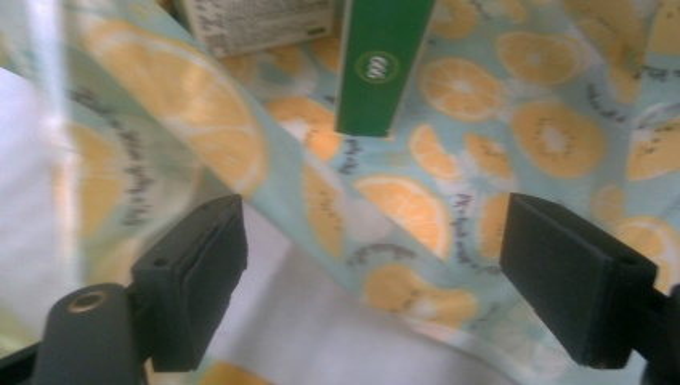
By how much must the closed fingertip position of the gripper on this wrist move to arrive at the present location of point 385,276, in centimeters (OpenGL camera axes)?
(0.7, -2.3, -1.2)

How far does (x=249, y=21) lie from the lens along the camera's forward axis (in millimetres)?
172

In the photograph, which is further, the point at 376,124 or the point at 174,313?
the point at 376,124

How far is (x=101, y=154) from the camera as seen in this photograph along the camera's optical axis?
0.10 metres

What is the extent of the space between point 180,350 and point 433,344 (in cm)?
10.1

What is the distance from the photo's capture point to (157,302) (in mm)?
63

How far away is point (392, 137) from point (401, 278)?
77 millimetres

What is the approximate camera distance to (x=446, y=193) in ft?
0.55

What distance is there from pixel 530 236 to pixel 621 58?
0.19 metres

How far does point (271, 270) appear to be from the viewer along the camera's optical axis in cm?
14.1

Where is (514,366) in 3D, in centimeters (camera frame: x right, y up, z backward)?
(6.8, -6.9, -13.6)

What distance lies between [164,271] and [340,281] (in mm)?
60

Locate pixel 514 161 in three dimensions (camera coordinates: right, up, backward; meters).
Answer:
(0.091, 0.017, -0.181)

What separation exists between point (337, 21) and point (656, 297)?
0.603ft

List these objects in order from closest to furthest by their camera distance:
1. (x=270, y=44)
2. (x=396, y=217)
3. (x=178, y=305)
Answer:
(x=178, y=305) < (x=396, y=217) < (x=270, y=44)

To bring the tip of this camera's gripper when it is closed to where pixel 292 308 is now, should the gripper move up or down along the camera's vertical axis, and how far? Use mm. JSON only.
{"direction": "down", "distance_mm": 38}

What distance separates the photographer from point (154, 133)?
106 mm

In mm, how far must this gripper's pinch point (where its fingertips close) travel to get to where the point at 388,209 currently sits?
47

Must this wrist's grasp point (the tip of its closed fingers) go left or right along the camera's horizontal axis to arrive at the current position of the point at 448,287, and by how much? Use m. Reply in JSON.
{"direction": "right", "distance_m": 0.035}

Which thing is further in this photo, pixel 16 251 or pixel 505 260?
pixel 16 251

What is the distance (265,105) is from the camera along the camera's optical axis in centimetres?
17.6

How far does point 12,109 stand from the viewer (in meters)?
0.16

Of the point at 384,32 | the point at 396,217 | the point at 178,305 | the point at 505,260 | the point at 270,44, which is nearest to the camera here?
the point at 178,305

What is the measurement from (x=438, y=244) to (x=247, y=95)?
101 millimetres

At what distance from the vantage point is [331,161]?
0.547ft

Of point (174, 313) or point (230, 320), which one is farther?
point (230, 320)

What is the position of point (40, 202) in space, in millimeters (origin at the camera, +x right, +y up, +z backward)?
(-128, -4, -147)
